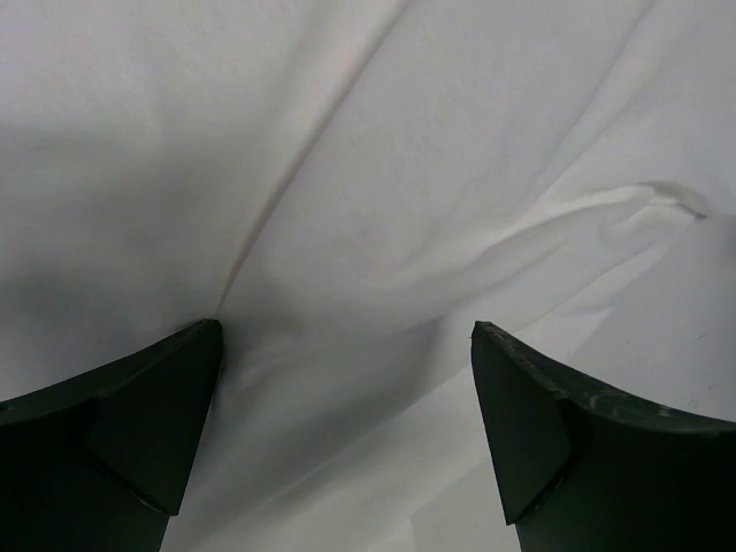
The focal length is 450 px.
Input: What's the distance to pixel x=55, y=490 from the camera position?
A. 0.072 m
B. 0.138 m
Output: A.
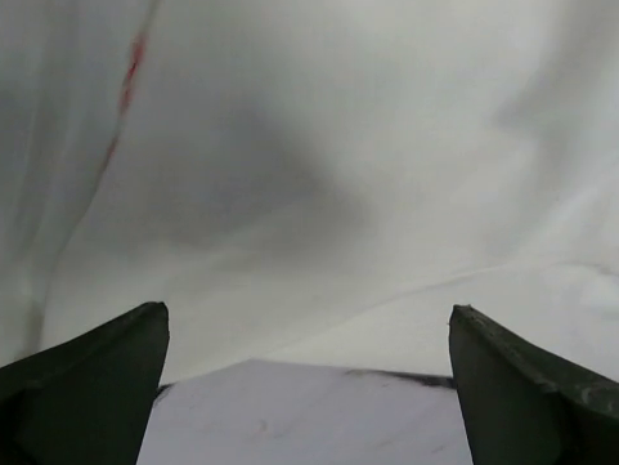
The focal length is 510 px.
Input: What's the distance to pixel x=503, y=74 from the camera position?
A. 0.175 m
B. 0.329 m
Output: A.
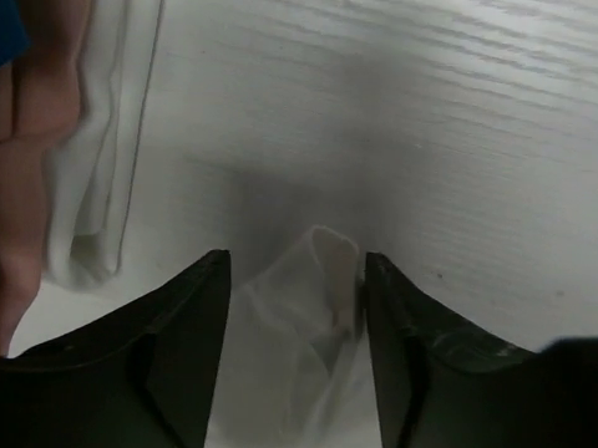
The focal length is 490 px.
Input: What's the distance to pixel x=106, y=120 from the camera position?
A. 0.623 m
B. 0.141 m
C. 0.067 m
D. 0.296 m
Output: B.
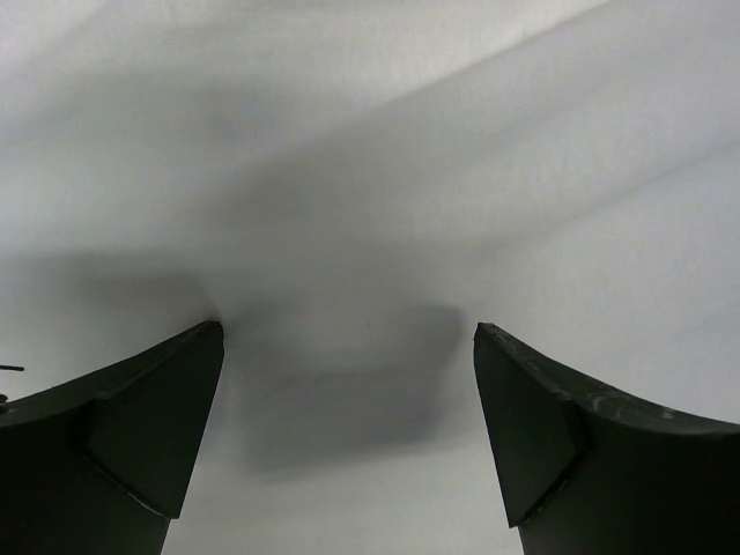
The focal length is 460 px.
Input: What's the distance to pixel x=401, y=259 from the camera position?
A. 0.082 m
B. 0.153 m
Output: B.
